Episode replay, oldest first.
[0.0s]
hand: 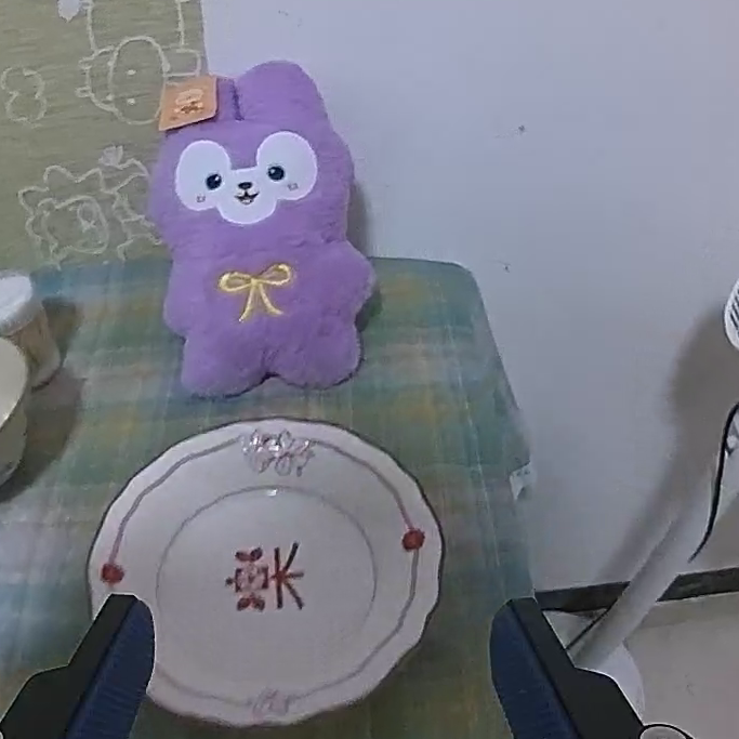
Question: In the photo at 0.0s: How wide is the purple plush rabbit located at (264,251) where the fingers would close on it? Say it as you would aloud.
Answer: one hundred twenty millimetres

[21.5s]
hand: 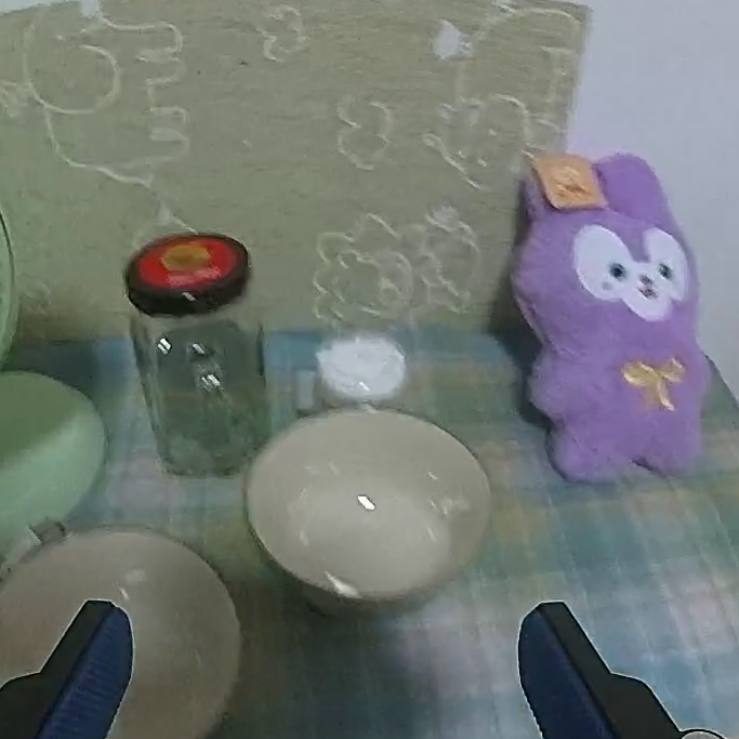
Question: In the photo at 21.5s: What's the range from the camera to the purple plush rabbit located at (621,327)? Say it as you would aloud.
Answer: three hundred eighty-two millimetres

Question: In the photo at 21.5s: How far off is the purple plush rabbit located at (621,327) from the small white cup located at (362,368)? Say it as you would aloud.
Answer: one hundred sixty-five millimetres

